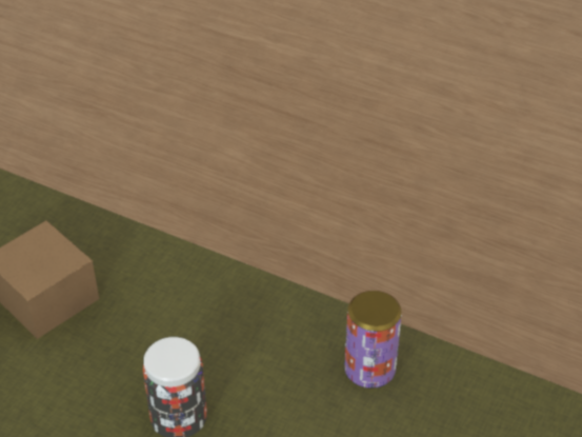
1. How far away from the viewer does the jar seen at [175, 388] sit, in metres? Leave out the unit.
1.29
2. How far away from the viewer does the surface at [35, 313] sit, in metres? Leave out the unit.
1.44
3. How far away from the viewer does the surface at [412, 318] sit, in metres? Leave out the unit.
2.31
